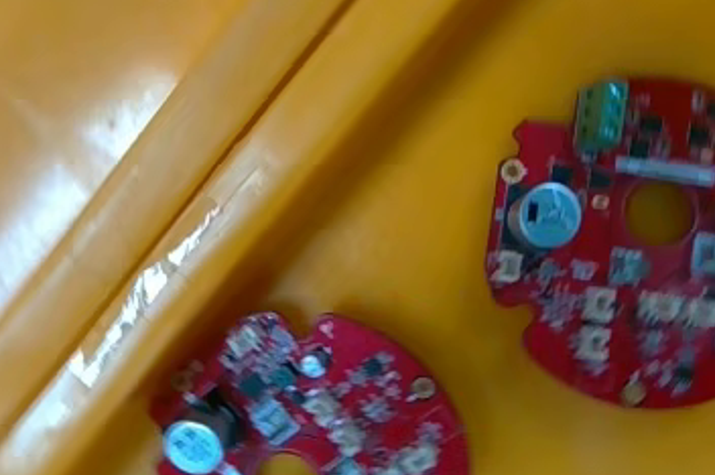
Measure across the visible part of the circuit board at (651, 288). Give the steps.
Physical size ≈ 9.0 cm
Endpoints: (646, 407), (660, 80)
Size in pixels = √((660 − 646)² + (407 − 80)²) = 327 px
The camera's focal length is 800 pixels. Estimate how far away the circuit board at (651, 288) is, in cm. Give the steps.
Distance = focal length × physical size / size in pixels = 800 × 9.0 / 327 = 22.0 cm
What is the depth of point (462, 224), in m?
0.228
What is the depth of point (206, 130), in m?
0.161
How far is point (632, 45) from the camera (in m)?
0.220
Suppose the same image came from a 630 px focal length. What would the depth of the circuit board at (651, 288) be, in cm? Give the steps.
Distance = focal length × physical size / size in pixels = 630 × 9.0 / 327 = 17.3 cm
